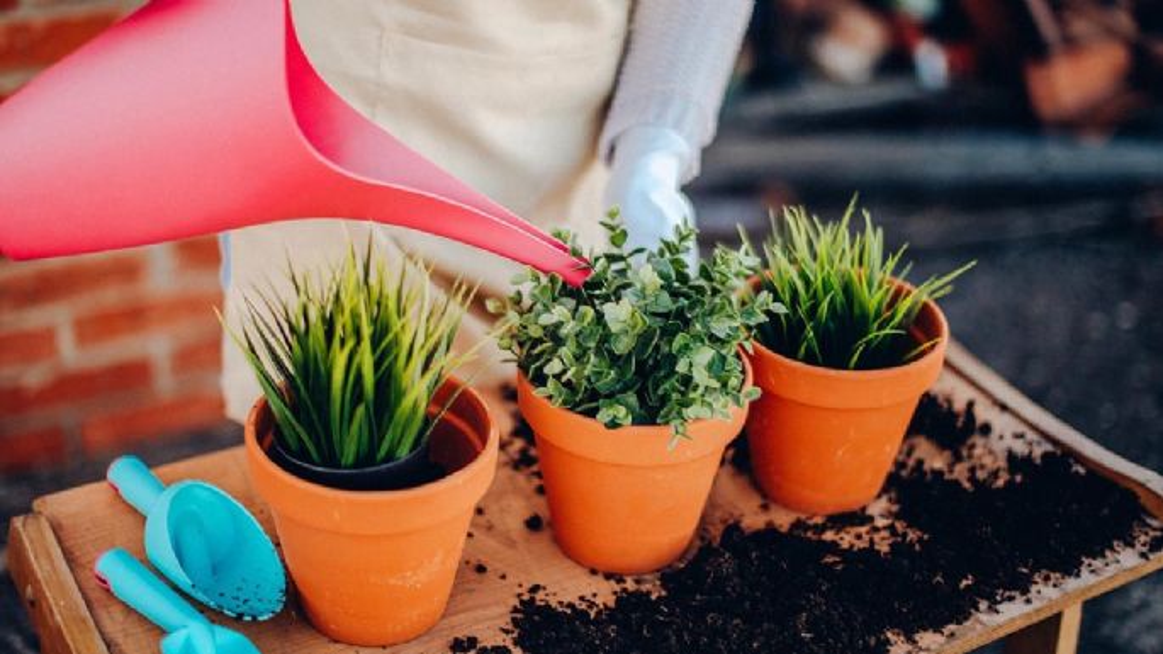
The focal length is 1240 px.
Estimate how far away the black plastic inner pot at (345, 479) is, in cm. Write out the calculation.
Opposite edges: (274, 462), (442, 469)
Physical size ≈ 12.2 cm
Size in pixels = √((442 - 274)² + (469 - 462)²) = 168 px
Depth = focal length · physical size / size in pixels = 1240 · 12.2 / 168 = 90.0 cm
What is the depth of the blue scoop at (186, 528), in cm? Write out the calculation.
Opposite edges: (110, 464), (284, 606)
Physical size ≈ 17.9 cm
Size in pixels = √((284 - 110)² + (606 - 464)²) = 225 px
Depth = focal length · physical size / size in pixels = 1240 · 17.9 / 225 = 98.6 cm
